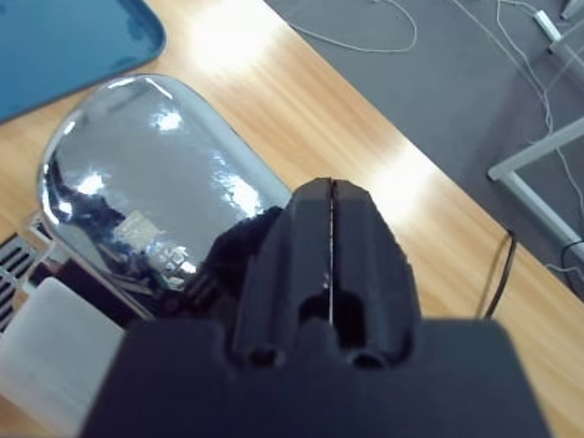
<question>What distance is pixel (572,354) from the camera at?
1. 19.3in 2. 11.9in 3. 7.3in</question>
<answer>1</answer>
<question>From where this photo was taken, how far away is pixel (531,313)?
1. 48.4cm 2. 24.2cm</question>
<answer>1</answer>
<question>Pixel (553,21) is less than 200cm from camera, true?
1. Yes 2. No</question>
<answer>2</answer>
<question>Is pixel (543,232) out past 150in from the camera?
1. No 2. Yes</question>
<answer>1</answer>
